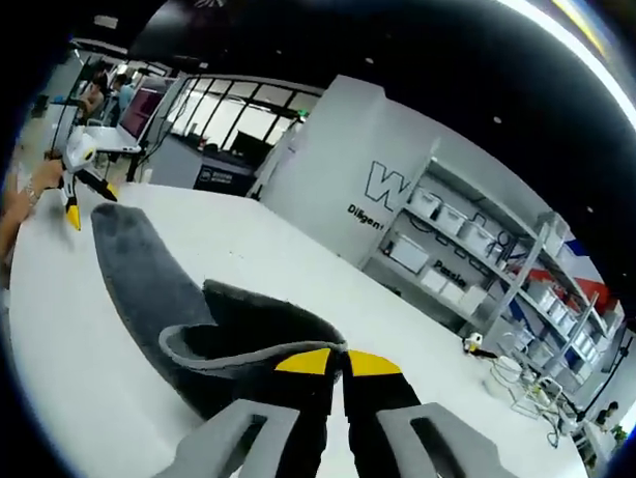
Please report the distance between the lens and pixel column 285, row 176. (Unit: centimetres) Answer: 284.0 cm
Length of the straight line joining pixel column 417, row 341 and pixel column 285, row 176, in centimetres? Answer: 263.4 cm
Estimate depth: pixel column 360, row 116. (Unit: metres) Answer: 2.505 m
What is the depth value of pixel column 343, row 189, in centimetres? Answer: 269.8 cm
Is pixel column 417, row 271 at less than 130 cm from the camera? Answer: No
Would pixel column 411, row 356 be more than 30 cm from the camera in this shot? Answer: Yes
